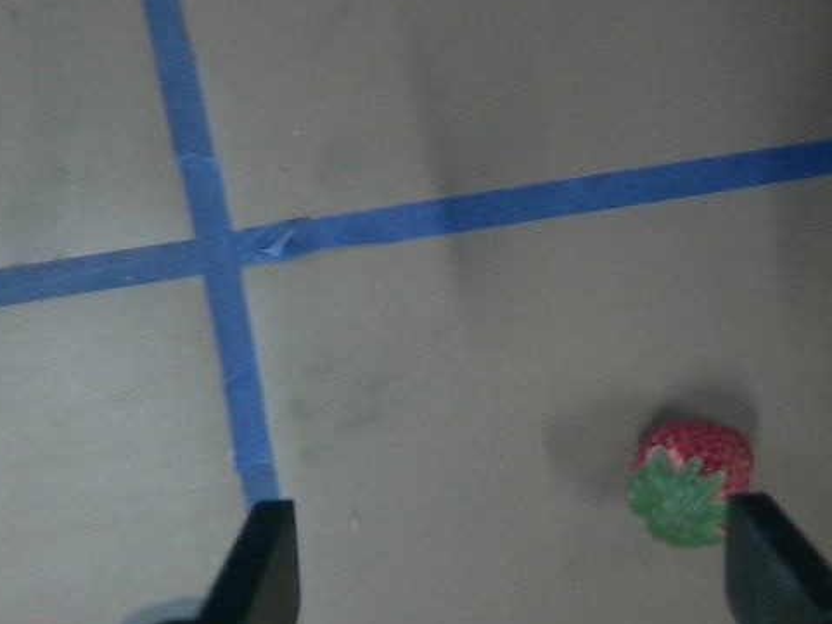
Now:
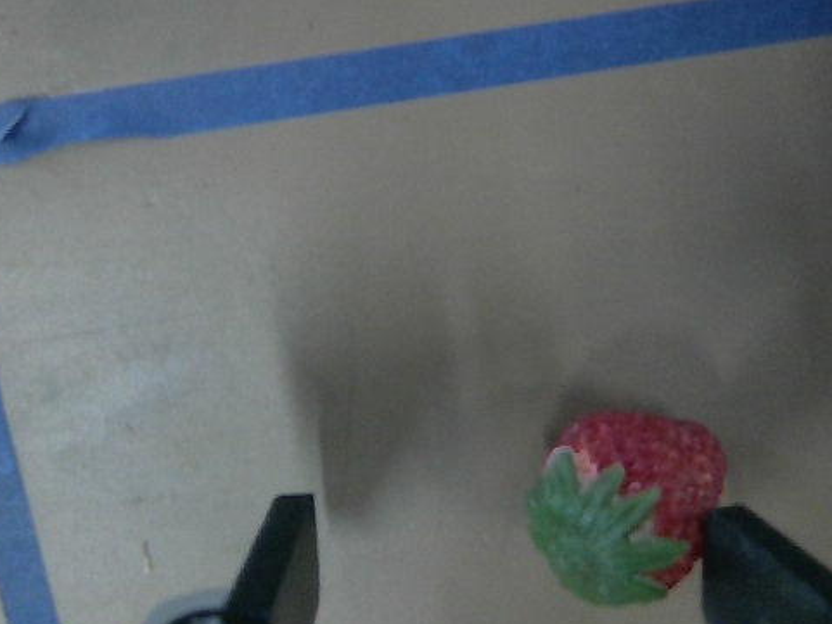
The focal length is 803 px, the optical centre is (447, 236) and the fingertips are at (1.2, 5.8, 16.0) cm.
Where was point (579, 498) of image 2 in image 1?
[674, 478]
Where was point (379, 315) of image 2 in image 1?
[520, 358]
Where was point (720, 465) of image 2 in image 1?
[751, 456]
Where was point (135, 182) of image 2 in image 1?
[364, 273]
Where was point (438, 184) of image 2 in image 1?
[564, 272]
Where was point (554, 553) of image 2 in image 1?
[655, 515]
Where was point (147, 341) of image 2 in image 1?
[365, 377]
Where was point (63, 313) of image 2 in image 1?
[310, 359]
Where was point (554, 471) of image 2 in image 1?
[654, 460]
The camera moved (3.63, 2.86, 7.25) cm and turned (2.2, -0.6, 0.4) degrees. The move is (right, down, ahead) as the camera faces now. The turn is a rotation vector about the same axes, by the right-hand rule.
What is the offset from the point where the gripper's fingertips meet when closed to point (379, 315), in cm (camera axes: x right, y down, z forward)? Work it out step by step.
Match in image 1: (520, 358)
Lens distortion: small
With the camera's turn undone = (520, 358) rotated by (-2.2, 0.6, -0.4) degrees = (530, 389)
Disparity in x = 530 − 379 = 151 px
Pixels from centre = 530 − 447 = 83 px
Depth = (focal length × move right − pixels from centre × move ahead) ÷ disparity = (803 × 3.63 − 83 × 7.25) ÷ 151 = (2914.89 − 601.75) ÷ 151 = 2313.14 ÷ 151 = 15.3 cm
Right of the camera = (x − centre x) × depth ÷ focal length = (379 − 447) × 15.3 ÷ 803 = -1.3 cm
Down from the camera = (y − centre y) × depth ÷ focal length = (315 − 236) × 15.3 ÷ 803 = 1.5 cm
From the fingertips = (right, down, depth) − fingertips = (-1.3, 1.5, 15.3) − (1.2, 5.8, 16.0) = (-2.5, -4.3, -0.7) cm
Between the fingers? no
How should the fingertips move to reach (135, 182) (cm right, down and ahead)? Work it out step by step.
Match in image 1: (364, 273)
Lens distortion: small
With the camera's turn undone = (364, 273) rotated by (-2.2, 0.6, -0.4) degrees = (373, 304)
Disparity in x = 373 − 135 = 238 px
Pixels from centre = 373 − 447 = -74 px
Depth = (focal length × move right − pixels from centre × move ahead) ÷ disparity = (803 × 3.63 − (-74) × 7.25) ÷ 238 = (2914.89 − (-536.5)) ÷ 238 = 3451.39 ÷ 238 = 14.5 cm
Right of the camera = (x − centre x) × depth ÷ focal length = (135 − 447) × 14.5 ÷ 803 = -5.6 cm
Down from the camera = (y − centre y) × depth ÷ focal length = (182 − 236) × 14.5 ÷ 803 = -1.0 cm
From the fingertips = (right, down, depth) − fingertips = (-5.6, -1.0, 14.5) − (1.2, 5.8, 16.0) = (-6.8, -6.8, -1.5) cm
Between the fingers? no
